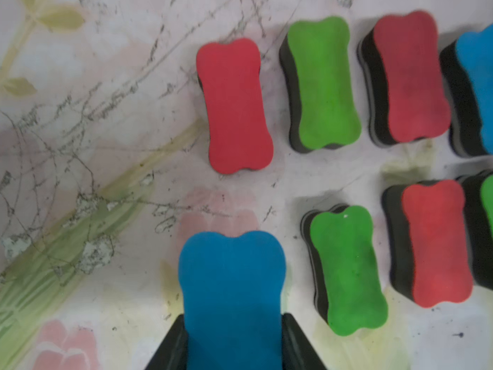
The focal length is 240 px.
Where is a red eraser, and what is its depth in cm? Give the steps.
Location: (228, 64)
Opposite edges: (207, 110), (262, 102)
Apparent size = √((262 - 207)² + (110 - 102)²) = 56 px
Physical size ≈ 3.2 cm
Distance from the camera = focal length · physical size / apparent size = 240 · 3.2 / 56 = 13.7 cm
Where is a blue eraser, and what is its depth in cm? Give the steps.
Location: (230, 271)
Opposite edges: (184, 320), (280, 320)
Apparent size = 280 - 184 = 96 px
Physical size ≈ 3.3 cm
Distance from the camera = focal length · physical size / apparent size = 240 · 3.3 / 96 = 8.2 cm
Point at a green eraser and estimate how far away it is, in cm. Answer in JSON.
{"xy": [313, 53], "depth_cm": 13.8}
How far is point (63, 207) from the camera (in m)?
0.16
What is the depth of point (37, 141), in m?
0.15
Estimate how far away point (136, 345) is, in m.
0.16
